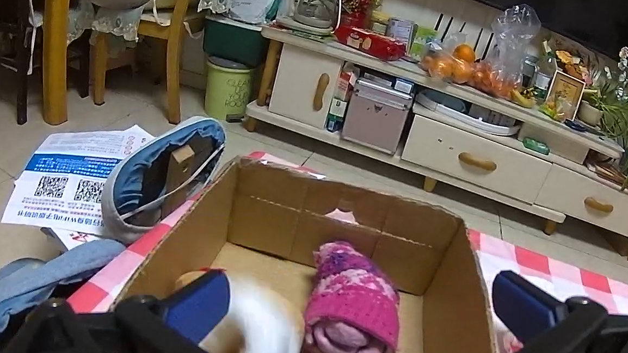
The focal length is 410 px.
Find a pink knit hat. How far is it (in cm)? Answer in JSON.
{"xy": [352, 307], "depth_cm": 26.0}
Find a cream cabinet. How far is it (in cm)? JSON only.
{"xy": [474, 157], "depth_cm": 131.0}
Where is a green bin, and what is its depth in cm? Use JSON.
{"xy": [228, 89], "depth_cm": 147.0}
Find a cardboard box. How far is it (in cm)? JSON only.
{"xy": [344, 228], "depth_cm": 33.7}
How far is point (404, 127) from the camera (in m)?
1.356
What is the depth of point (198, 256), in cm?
28.0
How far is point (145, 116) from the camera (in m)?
1.392
